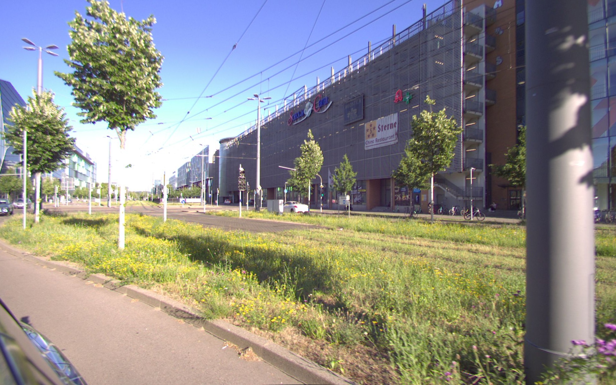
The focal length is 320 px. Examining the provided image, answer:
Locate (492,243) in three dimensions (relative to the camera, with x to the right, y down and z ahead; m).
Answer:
(6.82, 1.83, 11.51)

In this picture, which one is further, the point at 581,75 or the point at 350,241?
the point at 350,241

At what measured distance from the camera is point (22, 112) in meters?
15.2

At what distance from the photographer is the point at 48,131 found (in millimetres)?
15302

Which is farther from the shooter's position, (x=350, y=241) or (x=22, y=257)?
(x=350, y=241)

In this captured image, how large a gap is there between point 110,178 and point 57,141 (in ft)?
160

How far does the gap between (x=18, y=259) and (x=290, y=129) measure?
7198 cm

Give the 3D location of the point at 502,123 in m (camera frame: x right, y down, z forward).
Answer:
(22.60, -7.53, 36.33)

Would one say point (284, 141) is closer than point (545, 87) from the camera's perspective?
No

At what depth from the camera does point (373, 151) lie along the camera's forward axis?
47185 millimetres

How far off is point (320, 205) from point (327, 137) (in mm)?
12577

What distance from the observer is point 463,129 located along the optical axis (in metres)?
16.3

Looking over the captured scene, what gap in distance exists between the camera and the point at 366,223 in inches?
748

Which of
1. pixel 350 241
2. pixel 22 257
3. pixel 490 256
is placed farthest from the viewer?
pixel 350 241

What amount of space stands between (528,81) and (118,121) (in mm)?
8413

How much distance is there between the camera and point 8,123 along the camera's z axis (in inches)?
569

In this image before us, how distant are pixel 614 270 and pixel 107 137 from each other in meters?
66.4

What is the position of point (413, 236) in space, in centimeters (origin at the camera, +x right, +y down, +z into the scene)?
(474, 187, 1371)

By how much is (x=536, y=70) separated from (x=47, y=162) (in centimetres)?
1941

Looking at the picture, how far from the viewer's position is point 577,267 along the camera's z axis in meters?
7.65

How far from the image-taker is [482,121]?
118 feet

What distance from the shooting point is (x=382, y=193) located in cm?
4964

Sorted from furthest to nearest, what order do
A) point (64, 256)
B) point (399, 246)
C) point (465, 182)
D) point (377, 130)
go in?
point (377, 130), point (465, 182), point (399, 246), point (64, 256)
